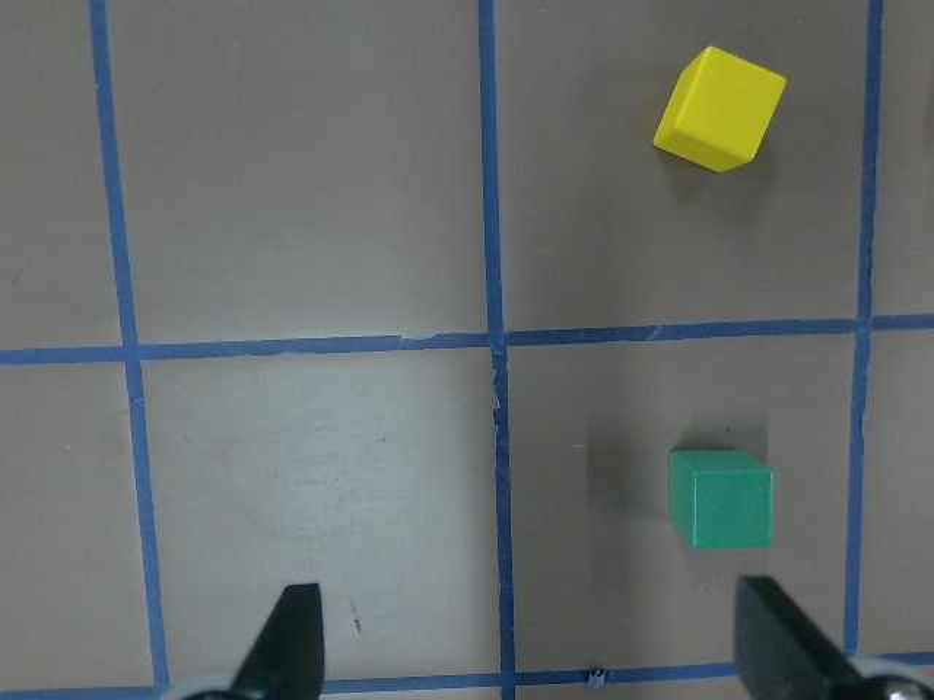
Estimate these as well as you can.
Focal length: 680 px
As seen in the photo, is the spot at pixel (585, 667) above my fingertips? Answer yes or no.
no
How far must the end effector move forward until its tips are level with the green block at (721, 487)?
24.5 cm
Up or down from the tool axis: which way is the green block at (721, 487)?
down
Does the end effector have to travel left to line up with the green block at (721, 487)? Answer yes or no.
no
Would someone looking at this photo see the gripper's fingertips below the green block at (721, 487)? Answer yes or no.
yes
